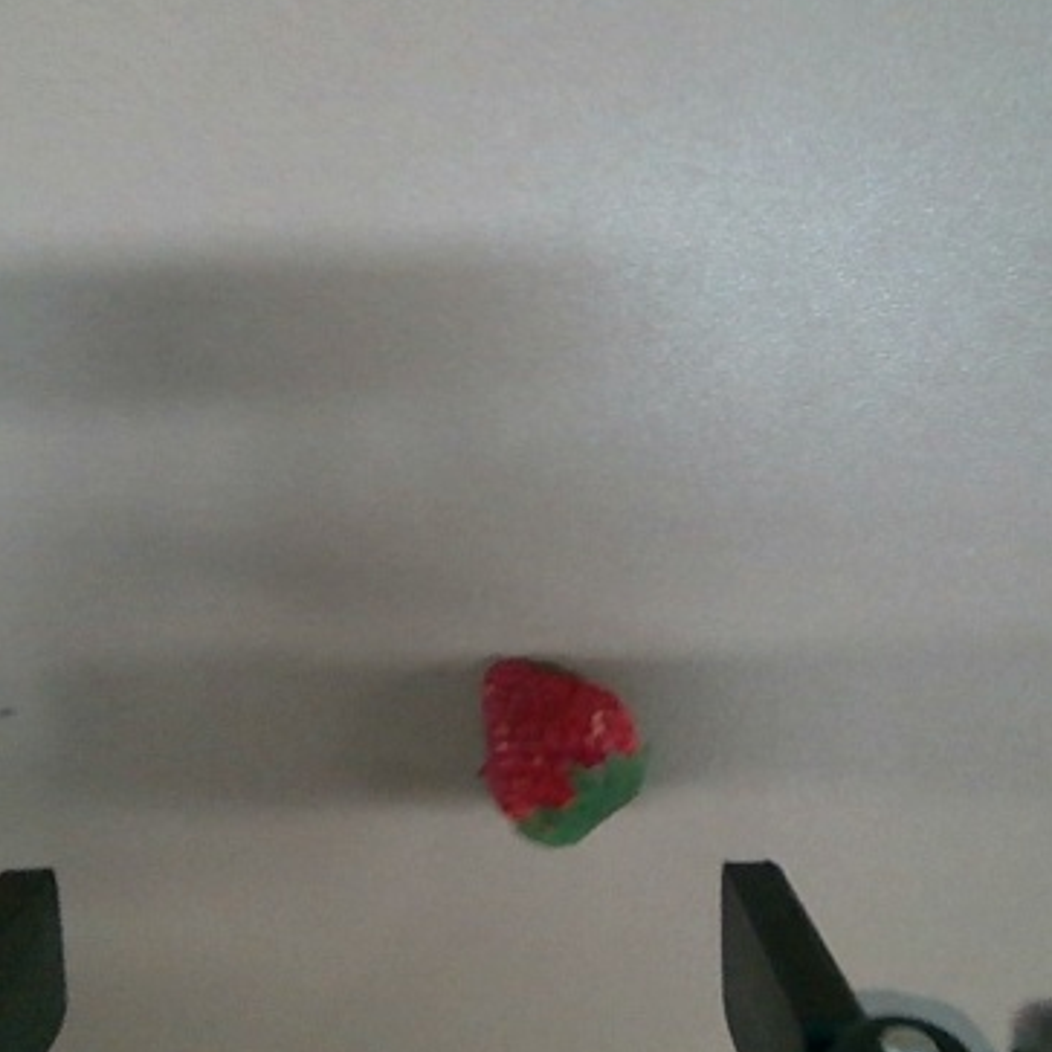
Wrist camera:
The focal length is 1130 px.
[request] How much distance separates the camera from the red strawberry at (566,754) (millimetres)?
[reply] roughly 208 millimetres
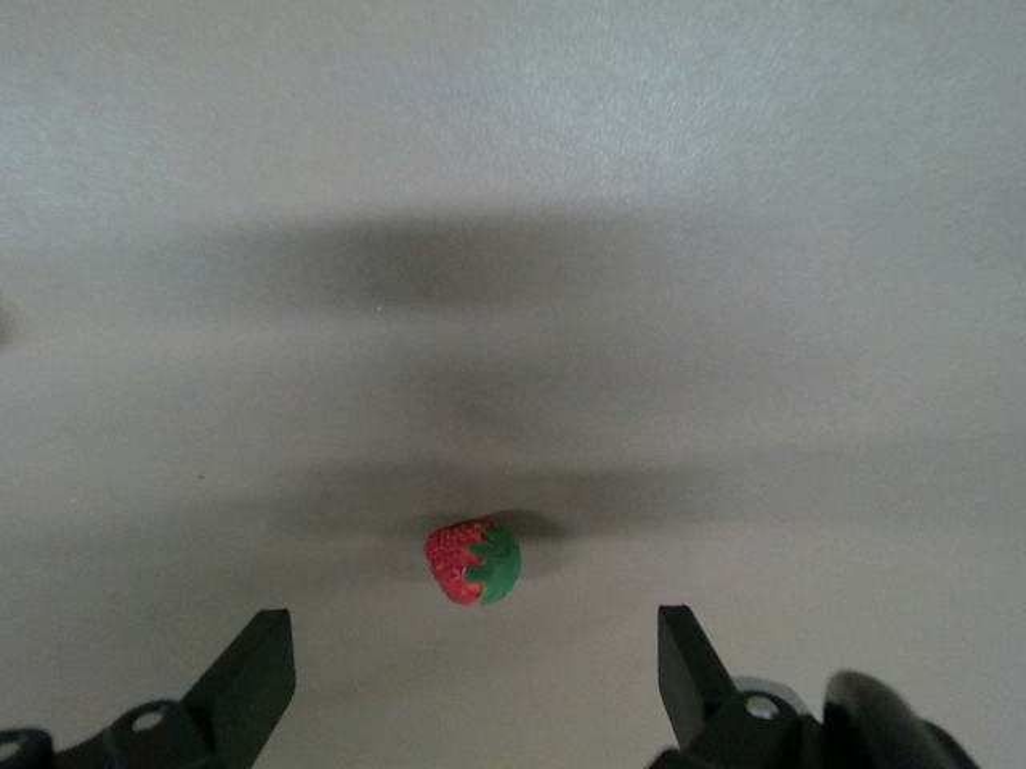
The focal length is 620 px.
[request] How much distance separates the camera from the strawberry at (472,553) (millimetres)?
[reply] roughly 229 millimetres
